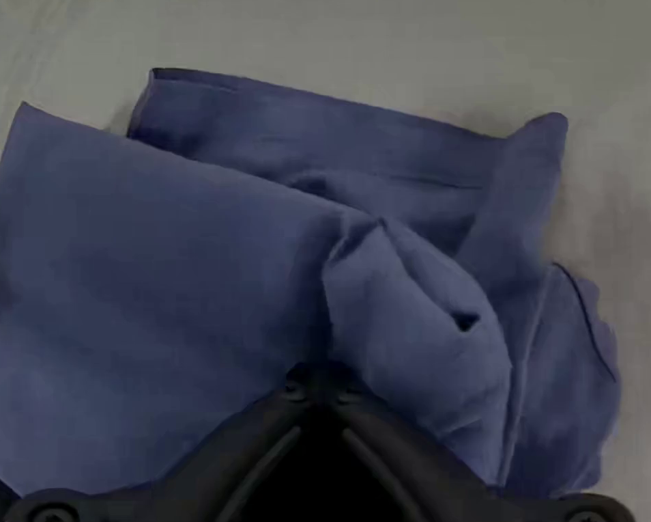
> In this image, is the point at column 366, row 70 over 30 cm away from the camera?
No.
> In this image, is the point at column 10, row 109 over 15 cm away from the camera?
Yes.
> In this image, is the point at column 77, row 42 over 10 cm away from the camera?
Yes.
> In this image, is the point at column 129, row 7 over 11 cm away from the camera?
Yes.
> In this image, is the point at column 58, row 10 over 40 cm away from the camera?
No.
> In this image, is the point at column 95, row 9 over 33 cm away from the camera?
No.
